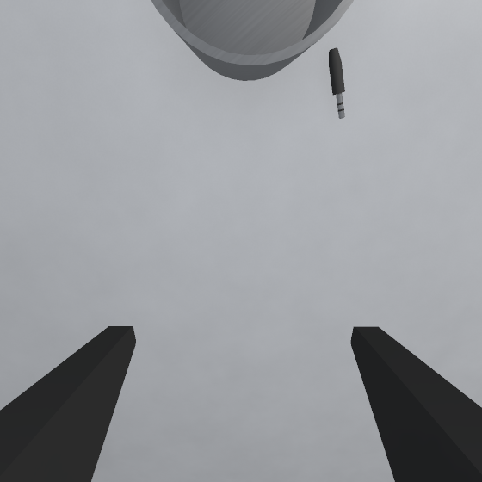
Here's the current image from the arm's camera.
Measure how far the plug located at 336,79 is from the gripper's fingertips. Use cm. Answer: The fingertips are 15.3 cm from the plug located at 336,79.
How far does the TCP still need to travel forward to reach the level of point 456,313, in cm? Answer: That'd be 13.5 cm.
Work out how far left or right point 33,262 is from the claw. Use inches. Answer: Just about 6.4 in to the left.
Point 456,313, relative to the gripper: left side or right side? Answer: Hmm, right.
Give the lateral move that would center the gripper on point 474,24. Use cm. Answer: 12.6 cm to the right, roughly.
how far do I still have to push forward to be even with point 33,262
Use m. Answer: Estimated 0.128 m.
